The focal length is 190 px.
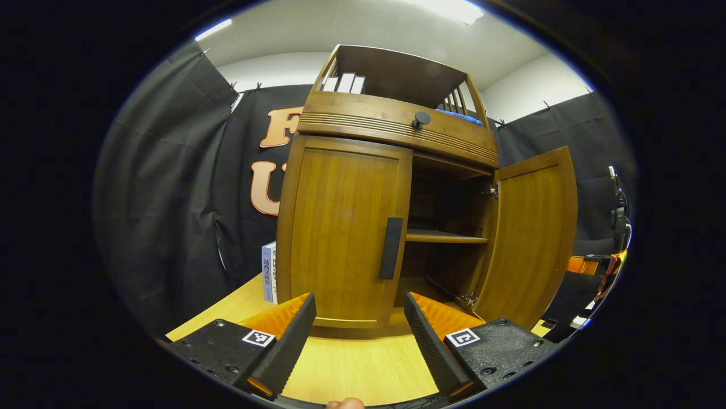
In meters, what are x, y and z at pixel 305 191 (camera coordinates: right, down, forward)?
(-0.112, -0.037, 0.348)

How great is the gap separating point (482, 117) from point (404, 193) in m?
0.406

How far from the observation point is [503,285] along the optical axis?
304 millimetres

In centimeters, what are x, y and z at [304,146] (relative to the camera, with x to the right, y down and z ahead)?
(-12.0, -14.6, 34.9)

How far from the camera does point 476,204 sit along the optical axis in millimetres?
480

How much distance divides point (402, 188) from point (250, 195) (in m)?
0.829

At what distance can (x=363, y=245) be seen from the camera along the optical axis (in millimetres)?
357

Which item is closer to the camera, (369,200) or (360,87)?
(369,200)

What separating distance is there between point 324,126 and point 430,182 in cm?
54.8

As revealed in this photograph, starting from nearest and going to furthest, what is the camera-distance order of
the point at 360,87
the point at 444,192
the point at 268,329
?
the point at 268,329 → the point at 360,87 → the point at 444,192

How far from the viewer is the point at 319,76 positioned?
38.5cm

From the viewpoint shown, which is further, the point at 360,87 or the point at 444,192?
the point at 444,192

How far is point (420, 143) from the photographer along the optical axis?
0.369 m

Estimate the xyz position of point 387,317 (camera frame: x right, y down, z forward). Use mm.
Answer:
(61, 299, 357)

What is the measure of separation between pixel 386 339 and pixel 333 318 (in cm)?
18.5

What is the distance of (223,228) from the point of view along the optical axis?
2.612 ft

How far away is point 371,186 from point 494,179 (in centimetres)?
34.7

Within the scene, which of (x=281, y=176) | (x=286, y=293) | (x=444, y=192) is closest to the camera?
(x=286, y=293)

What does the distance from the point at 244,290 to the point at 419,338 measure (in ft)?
2.375

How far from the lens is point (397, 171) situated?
36.9 cm

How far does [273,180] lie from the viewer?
0.849 meters

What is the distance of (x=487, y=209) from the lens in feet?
1.385

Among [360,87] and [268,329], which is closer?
[268,329]
